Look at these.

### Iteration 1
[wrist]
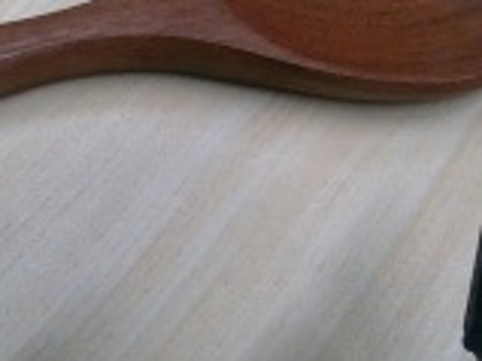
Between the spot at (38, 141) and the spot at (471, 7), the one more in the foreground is the spot at (38, 141).
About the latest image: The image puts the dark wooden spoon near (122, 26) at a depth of 13.7 cm.

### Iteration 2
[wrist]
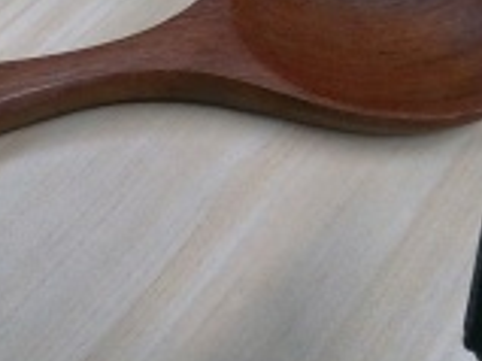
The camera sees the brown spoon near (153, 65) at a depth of 15.5 cm.
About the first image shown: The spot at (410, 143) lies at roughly 15.3 cm from the camera.

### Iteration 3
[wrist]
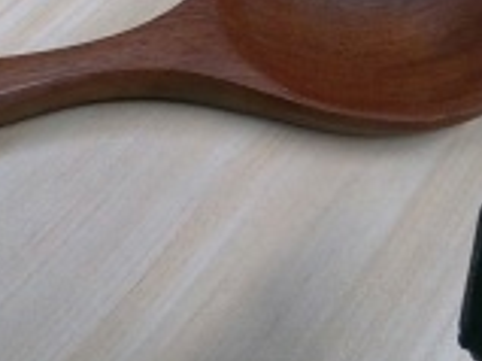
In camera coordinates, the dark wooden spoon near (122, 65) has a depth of 15.3 cm.

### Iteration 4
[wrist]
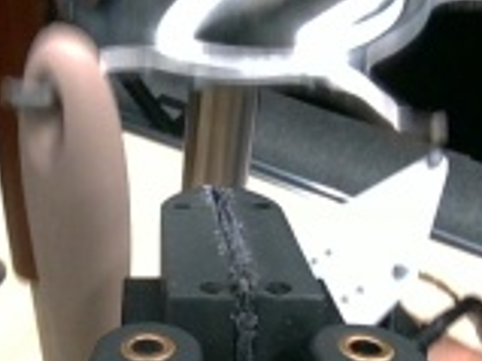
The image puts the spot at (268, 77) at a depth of 13.4 cm.
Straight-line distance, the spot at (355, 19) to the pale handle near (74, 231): 7.5 cm.
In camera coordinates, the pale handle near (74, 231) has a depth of 13.8 cm.

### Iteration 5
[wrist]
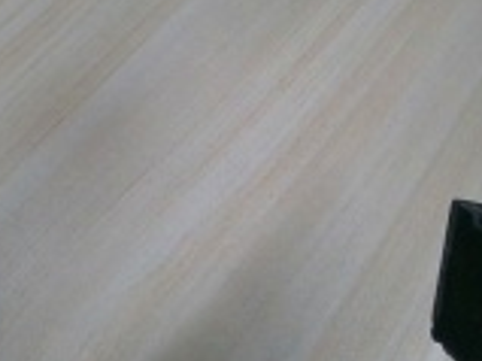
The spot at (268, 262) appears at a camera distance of 16.0 cm.
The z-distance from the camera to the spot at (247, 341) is 14.9 cm.
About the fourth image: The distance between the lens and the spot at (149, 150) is 72.6 cm.
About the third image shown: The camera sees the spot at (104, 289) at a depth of 14.0 cm.
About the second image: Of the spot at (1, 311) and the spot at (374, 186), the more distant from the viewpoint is the spot at (374, 186).
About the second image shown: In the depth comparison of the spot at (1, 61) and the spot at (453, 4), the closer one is the spot at (1, 61).
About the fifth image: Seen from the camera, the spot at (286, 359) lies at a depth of 15.0 cm.
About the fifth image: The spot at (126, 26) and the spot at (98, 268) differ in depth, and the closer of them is the spot at (98, 268).
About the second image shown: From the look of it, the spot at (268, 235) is 15.6 cm from the camera.
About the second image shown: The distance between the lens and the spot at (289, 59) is 16.7 cm.
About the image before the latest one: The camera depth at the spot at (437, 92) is 148.4 cm.
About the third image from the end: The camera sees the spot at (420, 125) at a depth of 16.8 cm.
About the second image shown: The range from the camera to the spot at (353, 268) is 15.6 cm.
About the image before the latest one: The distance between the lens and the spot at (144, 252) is 61.1 cm.
